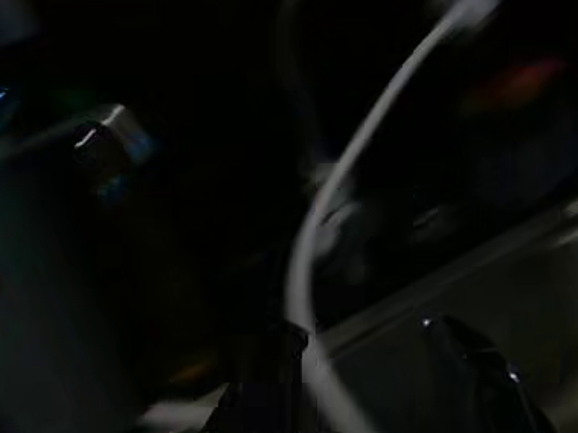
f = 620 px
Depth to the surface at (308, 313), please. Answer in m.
0.426 metres
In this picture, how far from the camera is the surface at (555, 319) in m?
0.636 metres
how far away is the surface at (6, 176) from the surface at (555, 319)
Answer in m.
0.536 metres
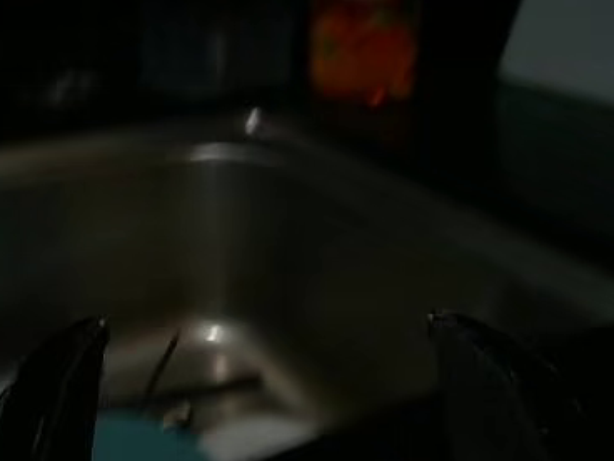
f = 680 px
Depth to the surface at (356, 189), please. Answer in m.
0.489 metres
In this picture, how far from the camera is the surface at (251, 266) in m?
0.584 metres
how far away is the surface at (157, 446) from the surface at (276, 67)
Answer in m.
0.359 metres
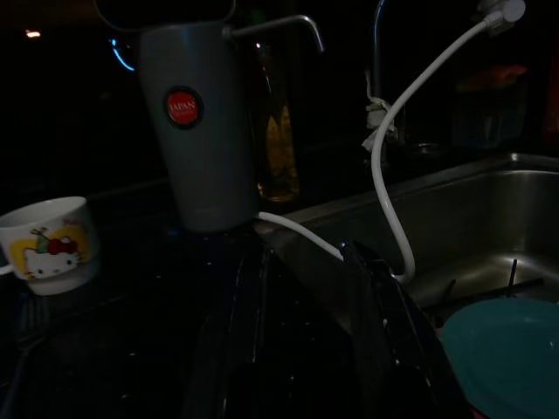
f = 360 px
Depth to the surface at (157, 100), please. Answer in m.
0.400 metres
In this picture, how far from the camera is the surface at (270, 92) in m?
0.482 metres
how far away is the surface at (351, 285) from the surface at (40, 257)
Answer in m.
0.353 metres
